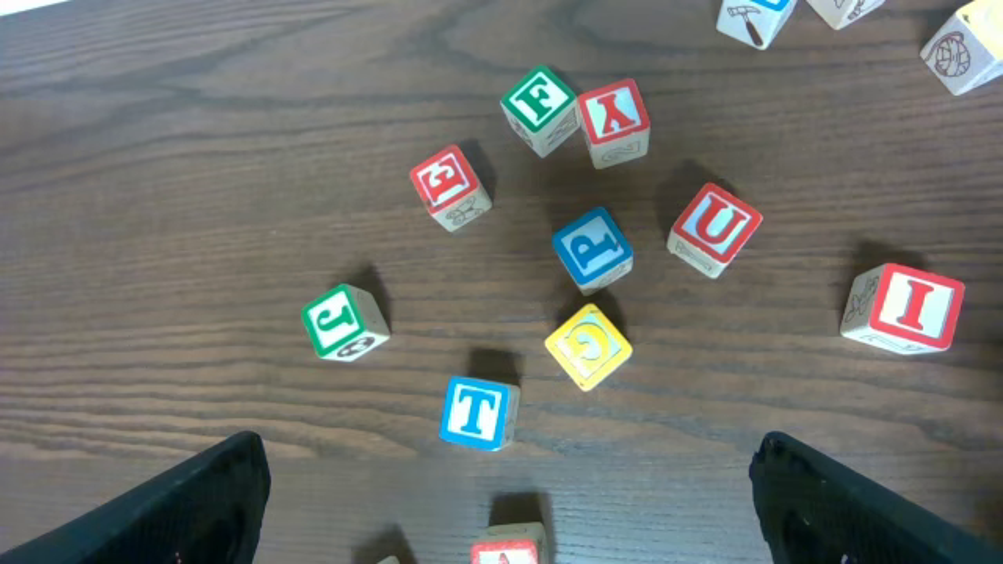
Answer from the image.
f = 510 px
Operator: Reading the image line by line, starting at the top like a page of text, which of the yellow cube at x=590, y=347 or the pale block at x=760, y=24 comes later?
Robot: the yellow cube
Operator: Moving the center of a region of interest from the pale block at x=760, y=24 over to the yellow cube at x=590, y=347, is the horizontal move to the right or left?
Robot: left
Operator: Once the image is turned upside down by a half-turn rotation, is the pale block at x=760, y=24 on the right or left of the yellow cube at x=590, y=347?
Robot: left
